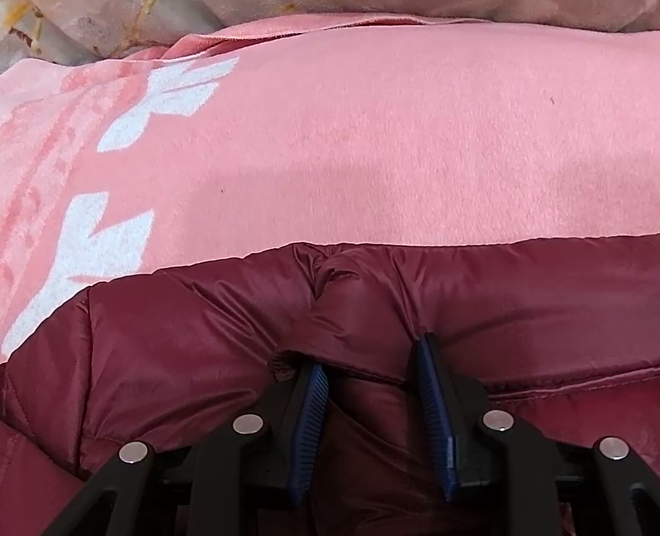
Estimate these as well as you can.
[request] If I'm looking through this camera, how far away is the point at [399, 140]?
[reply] It's about 169 millimetres away.
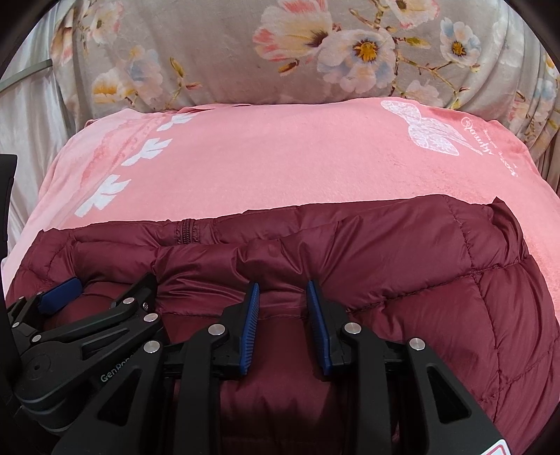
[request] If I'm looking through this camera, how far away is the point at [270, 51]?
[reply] It's about 361 millimetres away.
